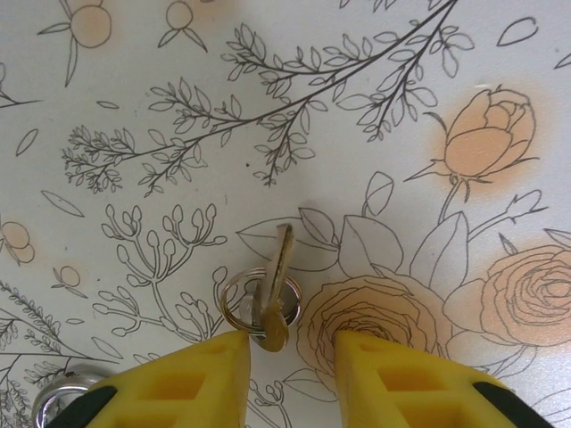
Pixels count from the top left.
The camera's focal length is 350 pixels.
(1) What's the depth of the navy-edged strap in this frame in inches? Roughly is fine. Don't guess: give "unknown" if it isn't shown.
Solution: unknown
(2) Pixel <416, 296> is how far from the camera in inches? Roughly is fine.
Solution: 3 inches
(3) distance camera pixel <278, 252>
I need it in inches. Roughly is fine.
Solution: 3 inches
